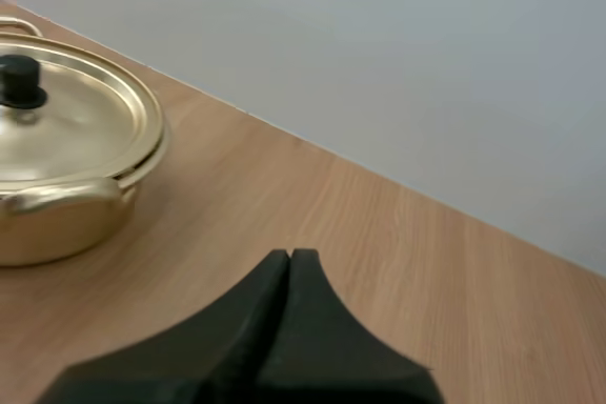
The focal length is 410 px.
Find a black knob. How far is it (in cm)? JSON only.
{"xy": [19, 69], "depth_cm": 24.0}
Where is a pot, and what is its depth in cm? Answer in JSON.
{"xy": [85, 129], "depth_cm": 26.2}
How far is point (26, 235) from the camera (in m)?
0.236
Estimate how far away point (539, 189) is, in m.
0.450
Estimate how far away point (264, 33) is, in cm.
44.7
